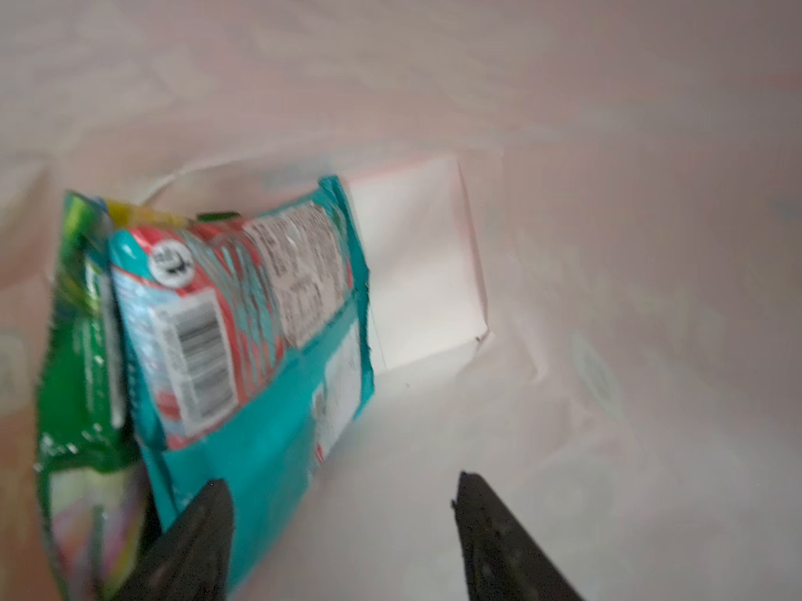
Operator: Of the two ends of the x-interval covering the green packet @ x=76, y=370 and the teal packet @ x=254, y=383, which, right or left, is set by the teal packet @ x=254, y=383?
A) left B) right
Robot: B
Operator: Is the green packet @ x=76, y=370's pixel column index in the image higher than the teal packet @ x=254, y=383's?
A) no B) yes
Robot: A
